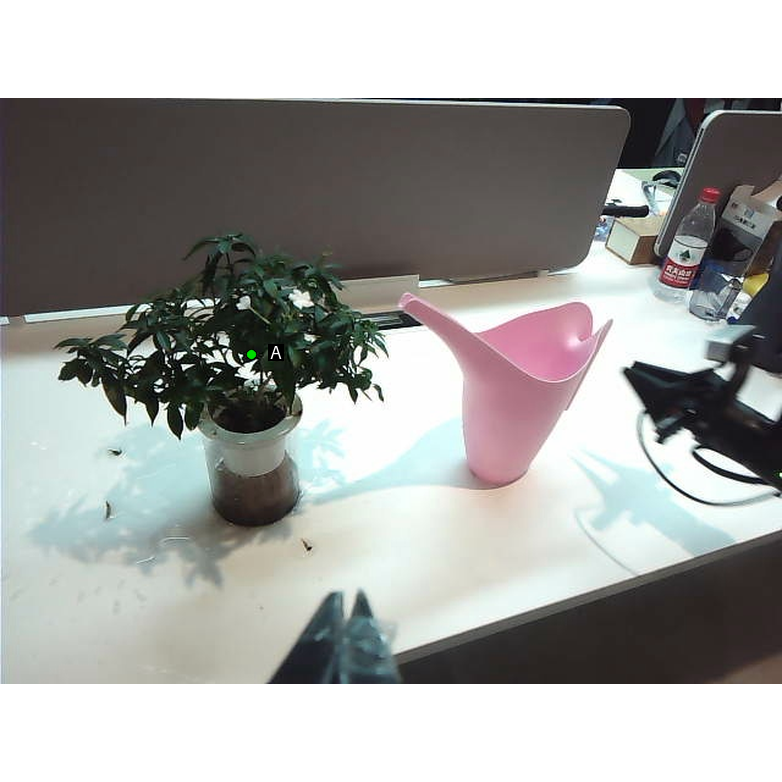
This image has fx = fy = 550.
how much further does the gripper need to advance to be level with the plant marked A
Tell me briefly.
Still 36.9 centimetres.
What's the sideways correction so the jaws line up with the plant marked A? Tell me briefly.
For the plant marked A: 12.4 centimetres to the left.
